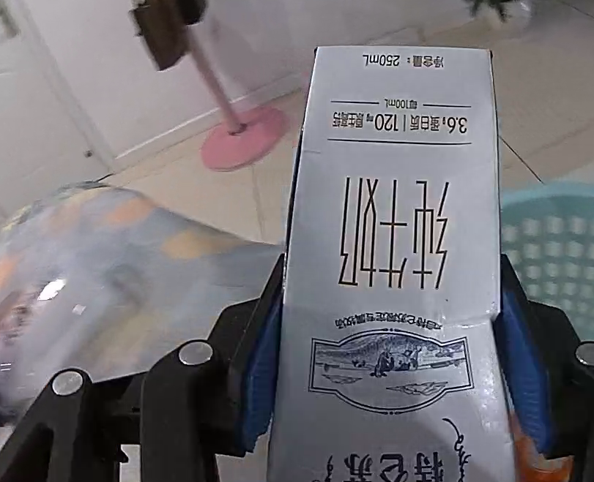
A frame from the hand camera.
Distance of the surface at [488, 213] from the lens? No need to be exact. roughly 103 mm
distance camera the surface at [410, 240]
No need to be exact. roughly 104 mm
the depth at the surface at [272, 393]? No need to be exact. roughly 96 mm
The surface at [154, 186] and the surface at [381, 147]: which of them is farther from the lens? the surface at [154, 186]
